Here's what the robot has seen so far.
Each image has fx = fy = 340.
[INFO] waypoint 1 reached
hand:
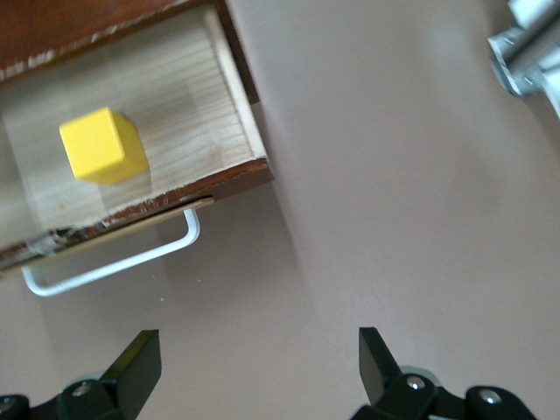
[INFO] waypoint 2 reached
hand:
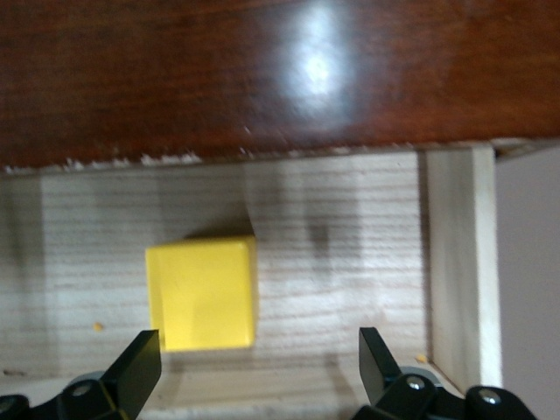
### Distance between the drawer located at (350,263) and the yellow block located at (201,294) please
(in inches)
Around 3.7 inches.

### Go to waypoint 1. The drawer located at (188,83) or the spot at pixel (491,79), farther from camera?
The spot at pixel (491,79), by depth.

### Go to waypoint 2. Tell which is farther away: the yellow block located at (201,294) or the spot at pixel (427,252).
The spot at pixel (427,252) is the more distant one.

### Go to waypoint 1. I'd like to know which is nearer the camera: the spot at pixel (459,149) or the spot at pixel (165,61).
The spot at pixel (165,61) is in front.

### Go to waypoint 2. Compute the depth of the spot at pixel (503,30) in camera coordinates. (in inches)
Depth: 4.8 inches.

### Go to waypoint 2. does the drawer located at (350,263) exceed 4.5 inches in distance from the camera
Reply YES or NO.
YES.

